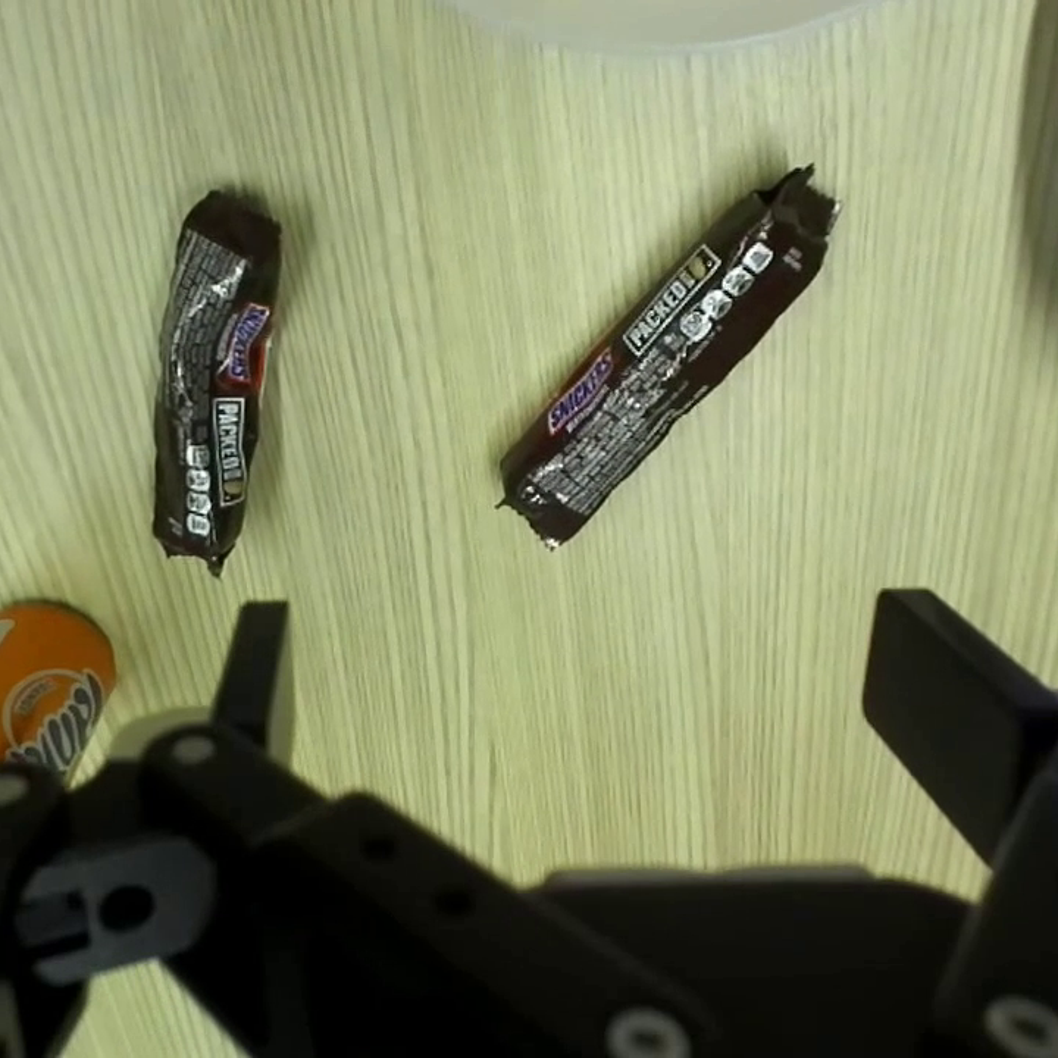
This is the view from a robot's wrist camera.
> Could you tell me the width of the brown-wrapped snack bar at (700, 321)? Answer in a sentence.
I'd put it at 0.035 metres.
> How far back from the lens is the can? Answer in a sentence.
It's roughly 0.364 metres from the lens.
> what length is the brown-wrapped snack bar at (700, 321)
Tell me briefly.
Looks like 0.133 metres.
